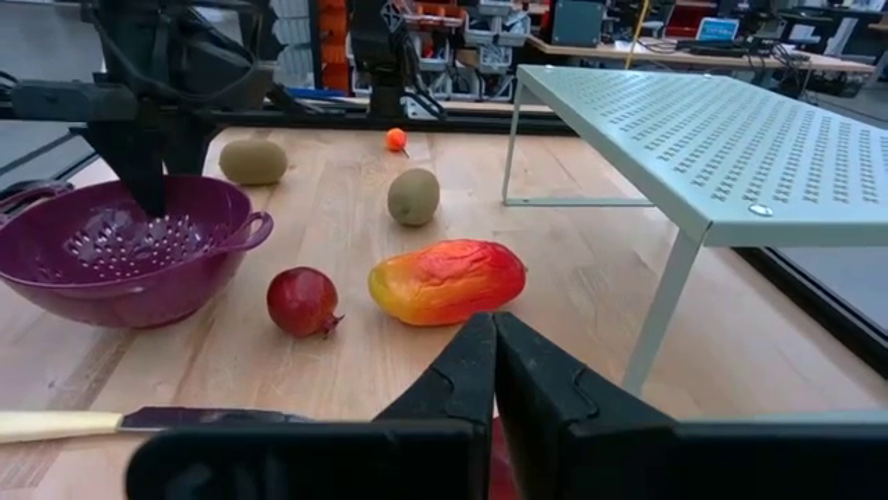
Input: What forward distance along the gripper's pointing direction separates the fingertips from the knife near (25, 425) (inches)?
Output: 3.9 inches
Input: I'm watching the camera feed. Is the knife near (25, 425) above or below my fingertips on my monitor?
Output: below
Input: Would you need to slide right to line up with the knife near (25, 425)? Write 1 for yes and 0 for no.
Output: 0
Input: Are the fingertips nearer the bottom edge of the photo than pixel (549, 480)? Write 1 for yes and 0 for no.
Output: 0
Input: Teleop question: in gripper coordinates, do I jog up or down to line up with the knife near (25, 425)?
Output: down
